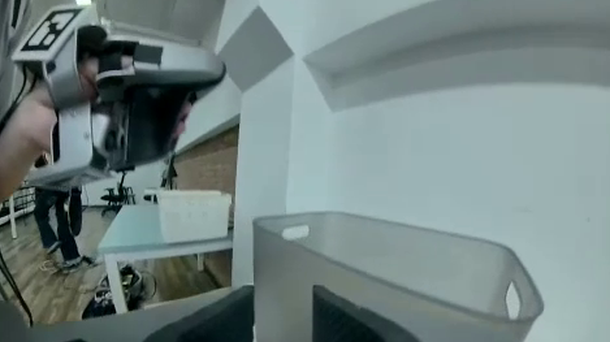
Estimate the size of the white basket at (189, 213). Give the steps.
Real size ≈ 30.6 cm
Edges: (160, 216), (228, 216)
Size in the image = 228 − 160 = 68 px
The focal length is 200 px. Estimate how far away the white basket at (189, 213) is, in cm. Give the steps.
Distance = focal length × real size ÷ size in the image = 200 × 30.6 ÷ 68 = 90.0 cm
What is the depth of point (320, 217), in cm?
39.8
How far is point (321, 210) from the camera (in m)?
0.682
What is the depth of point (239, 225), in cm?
85.6
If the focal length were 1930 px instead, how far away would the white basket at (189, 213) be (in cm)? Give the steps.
Distance = focal length × real size ÷ size in the image = 1930 × 30.6 ÷ 68 = 868.5 cm
